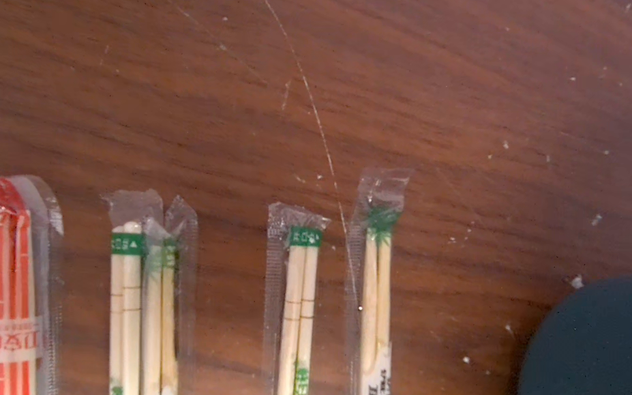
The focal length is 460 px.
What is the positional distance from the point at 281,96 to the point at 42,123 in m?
0.07

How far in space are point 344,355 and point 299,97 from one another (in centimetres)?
8.4

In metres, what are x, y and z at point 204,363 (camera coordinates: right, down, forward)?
(-0.036, 0.051, 0.144)

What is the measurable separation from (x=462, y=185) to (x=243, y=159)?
0.08m

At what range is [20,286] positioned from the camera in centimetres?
12.9

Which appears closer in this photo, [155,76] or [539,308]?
[155,76]

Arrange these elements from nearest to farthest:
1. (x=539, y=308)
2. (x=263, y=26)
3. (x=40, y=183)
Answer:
(x=40, y=183) < (x=263, y=26) < (x=539, y=308)

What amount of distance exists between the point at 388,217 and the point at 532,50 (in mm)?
83

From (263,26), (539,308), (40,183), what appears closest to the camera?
(40,183)

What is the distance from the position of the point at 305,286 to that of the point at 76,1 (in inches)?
4.32

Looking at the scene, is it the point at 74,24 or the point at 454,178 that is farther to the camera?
the point at 454,178

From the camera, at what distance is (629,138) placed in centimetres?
19.1

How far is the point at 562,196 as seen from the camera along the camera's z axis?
0.18 meters

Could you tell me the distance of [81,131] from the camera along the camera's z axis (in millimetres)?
139

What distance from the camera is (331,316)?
0.15 metres

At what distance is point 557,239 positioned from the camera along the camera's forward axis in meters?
0.18

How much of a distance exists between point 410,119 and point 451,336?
0.245 ft

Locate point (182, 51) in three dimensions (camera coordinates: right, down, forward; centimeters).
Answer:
(-4.3, -4.3, 14.9)

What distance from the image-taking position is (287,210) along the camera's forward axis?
0.15 meters

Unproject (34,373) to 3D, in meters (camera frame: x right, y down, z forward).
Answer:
(-0.084, 0.049, 0.130)

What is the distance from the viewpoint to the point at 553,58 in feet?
0.60

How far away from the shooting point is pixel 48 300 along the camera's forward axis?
0.13 meters
